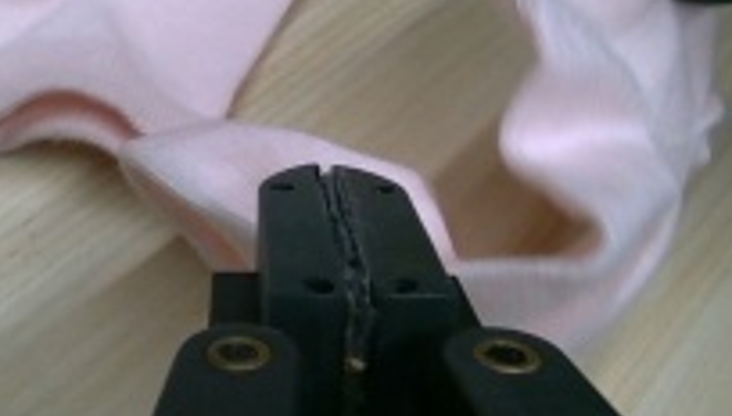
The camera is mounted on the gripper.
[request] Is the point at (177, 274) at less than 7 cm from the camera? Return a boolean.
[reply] False
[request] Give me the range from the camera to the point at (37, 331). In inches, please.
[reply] Roughly 5.0 in from the viewpoint.
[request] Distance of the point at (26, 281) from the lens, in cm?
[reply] I'd say 12.9 cm.
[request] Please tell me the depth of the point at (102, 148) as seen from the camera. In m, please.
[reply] I'd say 0.146 m.
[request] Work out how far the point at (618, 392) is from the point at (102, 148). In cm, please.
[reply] roughly 12.0 cm
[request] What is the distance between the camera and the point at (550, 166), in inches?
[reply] I'd estimate 5.3 in.
